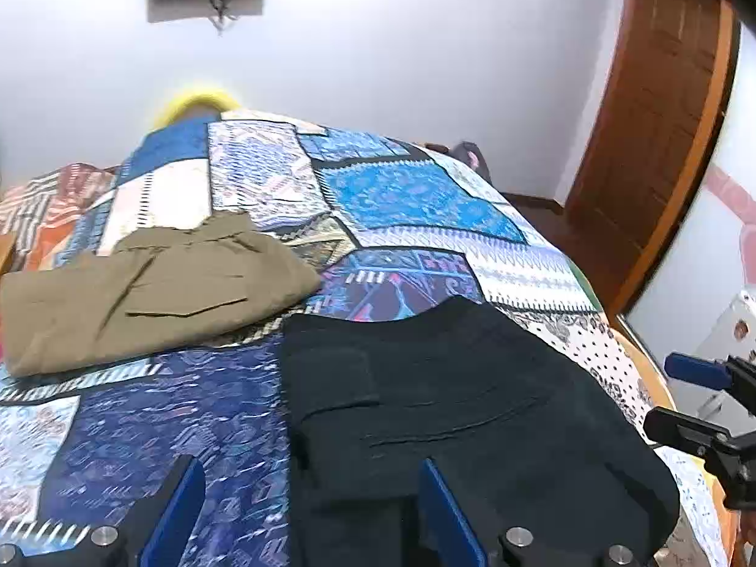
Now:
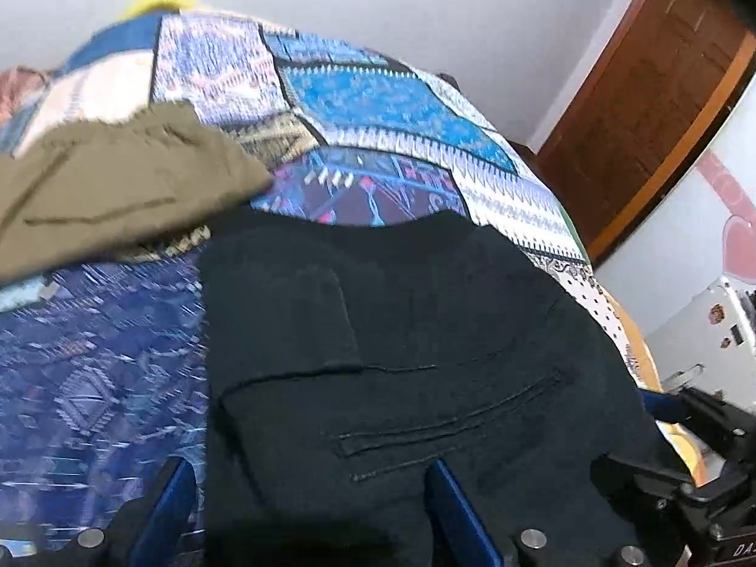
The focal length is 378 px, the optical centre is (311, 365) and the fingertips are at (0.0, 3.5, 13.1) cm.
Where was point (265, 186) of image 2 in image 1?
[317, 286]
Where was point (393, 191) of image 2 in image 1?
[416, 281]
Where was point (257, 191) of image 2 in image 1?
[311, 291]
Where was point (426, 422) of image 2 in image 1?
[433, 442]
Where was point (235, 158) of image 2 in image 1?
[292, 263]
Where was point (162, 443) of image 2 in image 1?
[254, 474]
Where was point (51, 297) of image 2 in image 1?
[155, 374]
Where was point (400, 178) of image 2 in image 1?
[421, 269]
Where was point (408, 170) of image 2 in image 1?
[427, 261]
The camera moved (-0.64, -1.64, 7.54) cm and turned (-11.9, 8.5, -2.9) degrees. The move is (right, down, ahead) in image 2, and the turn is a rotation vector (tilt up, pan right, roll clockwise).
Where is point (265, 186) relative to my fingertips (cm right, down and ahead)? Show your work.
In image 1: (317, 286)
Lens distortion: too large to triangulate
Depth ≈ 24.5 cm
Right of the camera ≈ -3.3 cm
Down from the camera ≈ -12.8 cm
From the fingertips = (right, down, depth) - fingertips = (-3.3, -12.8, 24.5) - (0.0, 3.5, 13.1) = (-3.3, -16.3, 11.4) cm
Is that point where the fingertips would close? no
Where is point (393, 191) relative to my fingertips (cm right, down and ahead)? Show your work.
In image 1: (416, 281)
Lens distortion: too large to triangulate
Depth ≈ 25.7 cm
Right of the camera ≈ 6.1 cm
Down from the camera ≈ -13.1 cm
From the fingertips = (right, down, depth) - fingertips = (6.1, -13.1, 25.7) - (0.0, 3.5, 13.1) = (6.1, -16.6, 12.6) cm
Is that point where the fingertips would close? no
